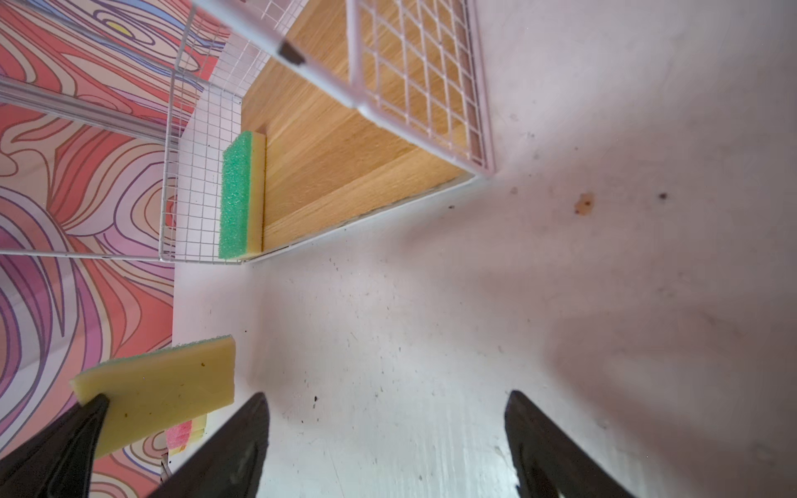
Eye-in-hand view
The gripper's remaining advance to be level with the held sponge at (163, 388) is 11.1 cm.
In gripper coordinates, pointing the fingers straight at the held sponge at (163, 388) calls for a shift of 20.6 cm to the left and 13.4 cm down.
